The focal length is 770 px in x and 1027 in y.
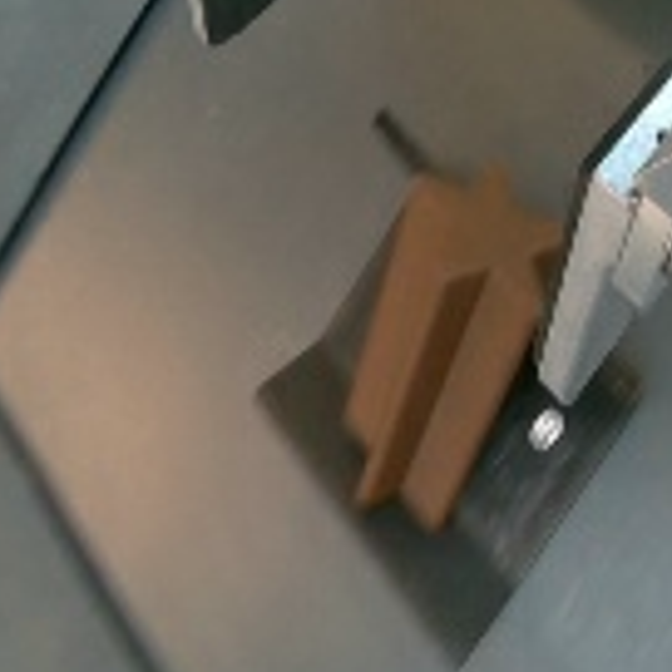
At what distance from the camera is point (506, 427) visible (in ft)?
1.067

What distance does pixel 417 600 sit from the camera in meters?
0.303

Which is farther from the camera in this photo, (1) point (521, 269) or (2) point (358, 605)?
(2) point (358, 605)

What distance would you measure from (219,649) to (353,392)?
125 mm

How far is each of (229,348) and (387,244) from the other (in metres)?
0.090

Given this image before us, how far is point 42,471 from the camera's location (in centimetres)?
41.7

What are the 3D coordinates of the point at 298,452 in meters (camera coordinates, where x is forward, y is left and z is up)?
(0.326, 0.015, -0.036)

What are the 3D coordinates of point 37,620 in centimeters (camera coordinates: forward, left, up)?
(37.6, 14.4, -10.2)

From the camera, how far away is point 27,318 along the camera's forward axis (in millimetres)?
428

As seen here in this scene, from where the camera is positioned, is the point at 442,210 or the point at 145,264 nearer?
the point at 442,210

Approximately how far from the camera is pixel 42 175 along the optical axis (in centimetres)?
43.2

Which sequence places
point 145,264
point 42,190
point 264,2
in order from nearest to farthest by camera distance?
point 264,2 < point 145,264 < point 42,190

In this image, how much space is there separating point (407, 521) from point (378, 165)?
12.6 centimetres

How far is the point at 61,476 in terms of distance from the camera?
411 millimetres

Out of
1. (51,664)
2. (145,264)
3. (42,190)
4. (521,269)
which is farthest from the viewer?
(42,190)

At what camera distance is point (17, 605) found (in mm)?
377

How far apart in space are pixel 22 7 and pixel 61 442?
0.171m

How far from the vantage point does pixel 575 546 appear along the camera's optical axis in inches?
12.53

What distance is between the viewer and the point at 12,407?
42.6 cm

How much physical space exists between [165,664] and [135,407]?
3.79 inches

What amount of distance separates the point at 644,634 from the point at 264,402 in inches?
6.70

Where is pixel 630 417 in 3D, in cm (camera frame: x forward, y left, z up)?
(30.8, -11.8, -2.4)

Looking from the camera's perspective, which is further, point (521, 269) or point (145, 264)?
point (145, 264)
